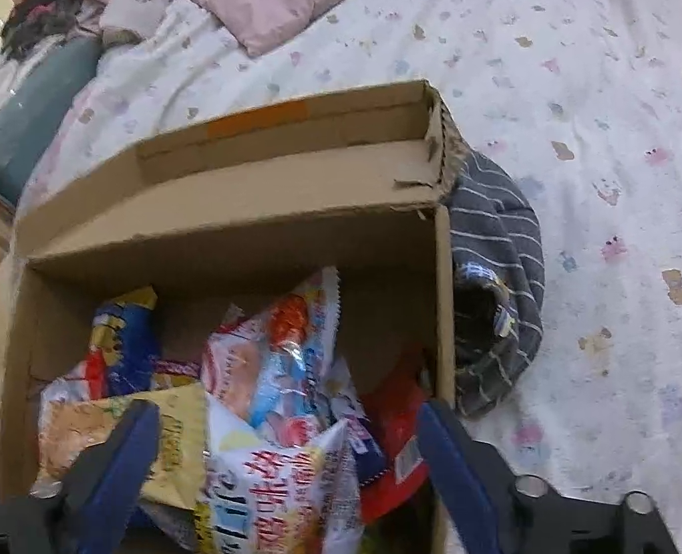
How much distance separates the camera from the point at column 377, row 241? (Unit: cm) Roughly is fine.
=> Maybe 20 cm.
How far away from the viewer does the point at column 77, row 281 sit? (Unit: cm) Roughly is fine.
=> Maybe 26 cm.
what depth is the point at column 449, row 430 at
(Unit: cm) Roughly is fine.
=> 9 cm from the camera.
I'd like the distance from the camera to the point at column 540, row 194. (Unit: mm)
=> It's roughly 300 mm from the lens.
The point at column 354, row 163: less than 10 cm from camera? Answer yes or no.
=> no
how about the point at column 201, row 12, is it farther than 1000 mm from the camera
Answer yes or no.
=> no
